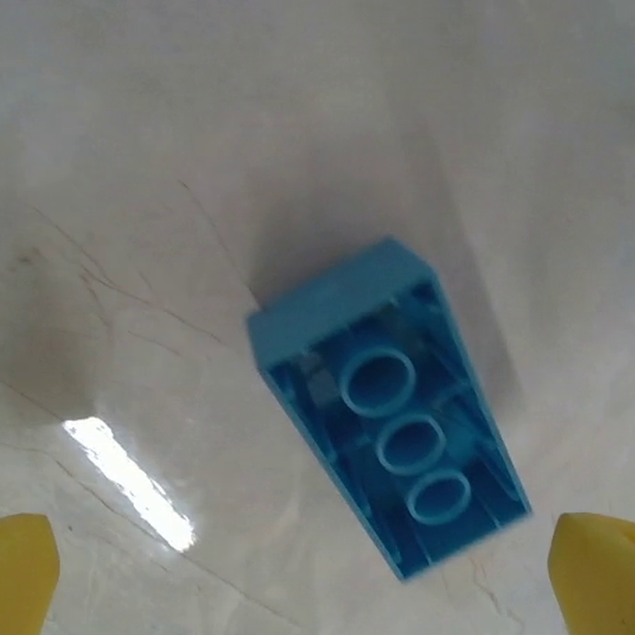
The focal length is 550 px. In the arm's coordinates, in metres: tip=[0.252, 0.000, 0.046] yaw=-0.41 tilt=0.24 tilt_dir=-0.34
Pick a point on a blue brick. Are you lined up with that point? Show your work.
Blue brick: at (387, 404)
Where the gripper would land: (266, 436)
Error right in the picture: about 0.018 m
Error up in the picture: about 0.020 m
Picture right, in the arm's axes = (cos(yaw), sin(yaw)) = (cos(-0.41), sin(-0.41)) = (0.917, -0.399)
Picture up, in the arm's axes = (-sin(yaw), cos(yaw)) = (0.399, 0.917)
Move = error right * picture right + error up * picture up = 0.018 * (0.917, -0.399) + 0.020 * (0.399, 0.917) = (0.024, 0.011) m
Goal = tip + move = (0.252, 0.000) + (0.024, 0.011) = (0.276, 0.011) m
Distance to move = sqrt(0.024^2 + 0.011^2) = 0.026 m
Lined up (within 0.02 m)? 0.026 >= 0.02, so no
